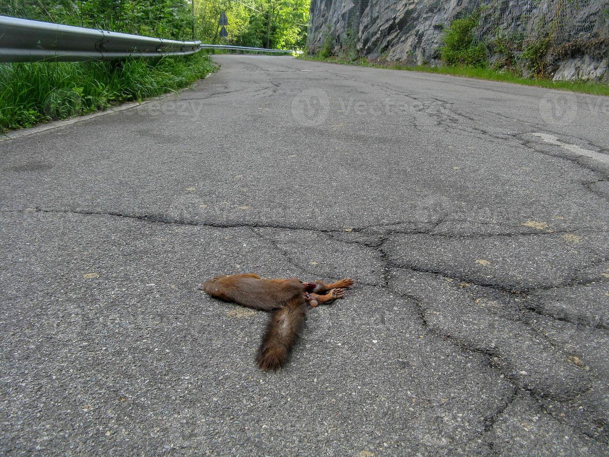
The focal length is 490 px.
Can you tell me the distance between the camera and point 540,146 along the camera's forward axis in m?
5.00

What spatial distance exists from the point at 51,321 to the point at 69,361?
301mm

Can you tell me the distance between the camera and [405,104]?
756 cm

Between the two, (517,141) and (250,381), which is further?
(517,141)

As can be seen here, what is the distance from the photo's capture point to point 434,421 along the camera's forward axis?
5.01 ft

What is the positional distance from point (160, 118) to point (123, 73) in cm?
174

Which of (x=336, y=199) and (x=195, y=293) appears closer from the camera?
(x=195, y=293)

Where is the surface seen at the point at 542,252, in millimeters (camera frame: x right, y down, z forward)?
(1289, 133, 2660)

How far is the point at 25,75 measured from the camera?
519 centimetres

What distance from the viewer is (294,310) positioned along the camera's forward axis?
6.75 feet

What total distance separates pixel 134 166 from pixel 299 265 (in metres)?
2.16

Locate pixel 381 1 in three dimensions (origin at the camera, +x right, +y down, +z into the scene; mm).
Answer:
(3895, -11438, 24703)

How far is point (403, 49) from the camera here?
21.5 m

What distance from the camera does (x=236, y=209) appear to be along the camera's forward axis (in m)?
3.20

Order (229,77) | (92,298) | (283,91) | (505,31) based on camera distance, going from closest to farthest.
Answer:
(92,298) → (283,91) → (229,77) → (505,31)

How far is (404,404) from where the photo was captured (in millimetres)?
1596

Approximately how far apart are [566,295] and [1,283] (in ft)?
8.47

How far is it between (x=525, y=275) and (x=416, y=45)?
19842 millimetres

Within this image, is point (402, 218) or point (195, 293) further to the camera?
point (402, 218)

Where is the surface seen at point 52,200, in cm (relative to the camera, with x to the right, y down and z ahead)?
(-165, -18, 321)

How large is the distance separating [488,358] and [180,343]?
1.16m

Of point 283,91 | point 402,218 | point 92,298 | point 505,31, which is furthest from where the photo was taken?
point 505,31

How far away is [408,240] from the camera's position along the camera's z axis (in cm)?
280
